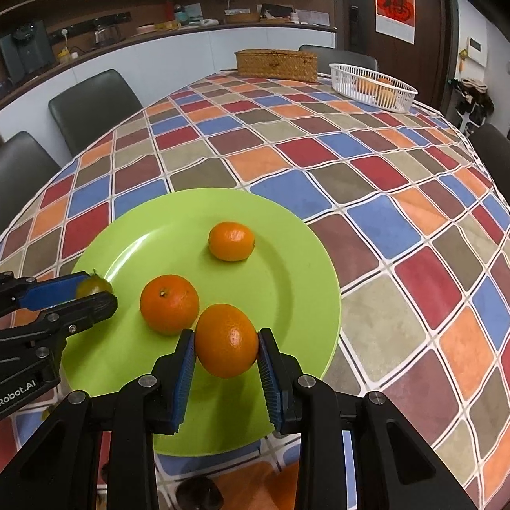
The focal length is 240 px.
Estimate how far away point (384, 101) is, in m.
0.392
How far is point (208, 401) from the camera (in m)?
0.133
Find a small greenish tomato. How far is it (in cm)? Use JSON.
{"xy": [93, 285], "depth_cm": 14.9}
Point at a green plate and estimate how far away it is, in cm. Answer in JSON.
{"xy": [285, 283], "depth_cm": 17.2}
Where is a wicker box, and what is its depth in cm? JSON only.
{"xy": [275, 65], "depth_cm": 52.4}
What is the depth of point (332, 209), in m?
0.222
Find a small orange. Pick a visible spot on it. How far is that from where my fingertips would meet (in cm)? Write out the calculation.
Where the fingertips would meet: pixel (228, 337), depth: about 12.9 cm
Small orange: pixel (231, 240), depth: about 17.6 cm
Forward = object depth - fingertip depth = 17.6 - 12.9 = 4.7 cm
Right of the fingertips: about 0.3 cm
Down from the fingertips: about -5.8 cm
Straight-line distance = sqrt(forward^2 + right^2 + down^2) = sqrt(4.7^2 + 0.3^2 + (-5.8)^2) = 7.5 cm
